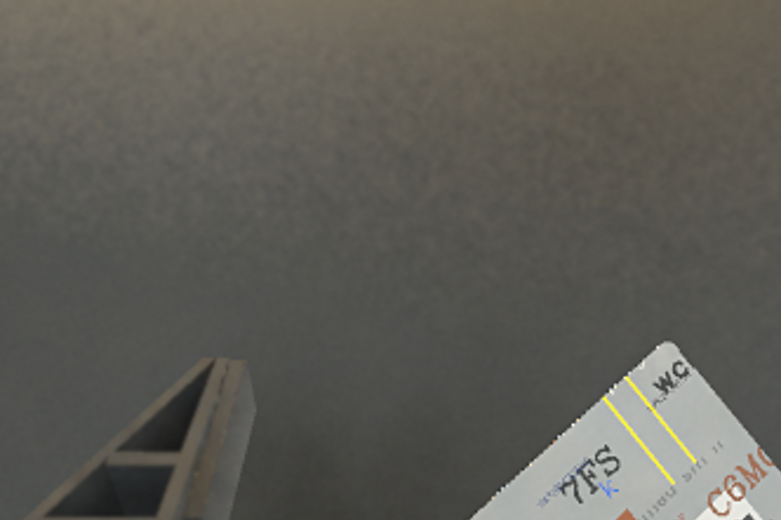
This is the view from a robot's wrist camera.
Would the tool's pointing direction hit within 3.6 cm of the spot at column 269, row 281?
nope

if the hand moves 5 cm straight ahead, does it still fall short of the spot at column 514, row 292
yep

